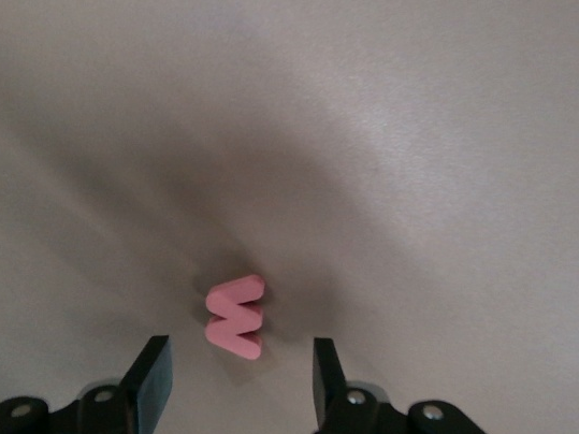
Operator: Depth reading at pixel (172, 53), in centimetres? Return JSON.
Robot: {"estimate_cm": 16.2}
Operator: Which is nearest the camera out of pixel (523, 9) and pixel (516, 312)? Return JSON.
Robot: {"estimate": "pixel (523, 9)"}
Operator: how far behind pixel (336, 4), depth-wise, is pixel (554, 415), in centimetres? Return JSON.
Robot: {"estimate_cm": 3.4}
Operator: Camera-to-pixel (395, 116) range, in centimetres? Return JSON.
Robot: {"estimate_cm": 16.6}
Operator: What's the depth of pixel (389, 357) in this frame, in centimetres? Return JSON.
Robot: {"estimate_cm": 18.7}
